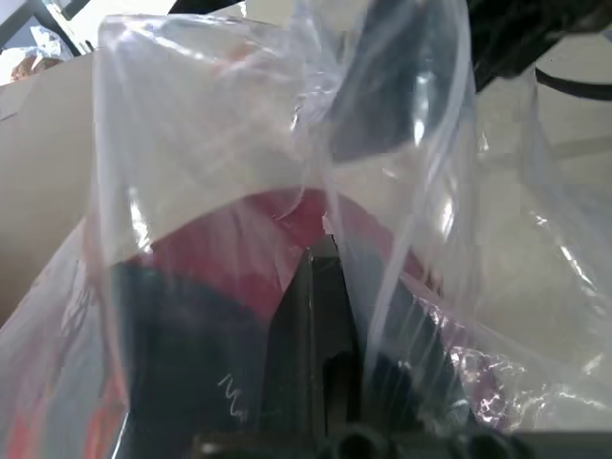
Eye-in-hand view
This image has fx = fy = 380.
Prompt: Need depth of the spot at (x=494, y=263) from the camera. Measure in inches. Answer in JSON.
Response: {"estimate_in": 5.3}

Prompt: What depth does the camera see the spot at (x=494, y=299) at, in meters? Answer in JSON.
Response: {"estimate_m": 0.131}

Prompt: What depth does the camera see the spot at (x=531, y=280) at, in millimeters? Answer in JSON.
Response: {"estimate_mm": 133}

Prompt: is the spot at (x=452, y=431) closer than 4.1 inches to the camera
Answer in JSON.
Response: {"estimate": true}

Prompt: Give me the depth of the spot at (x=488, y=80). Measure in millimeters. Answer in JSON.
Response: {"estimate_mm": 129}

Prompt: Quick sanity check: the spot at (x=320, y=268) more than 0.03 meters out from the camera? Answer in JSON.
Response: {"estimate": true}

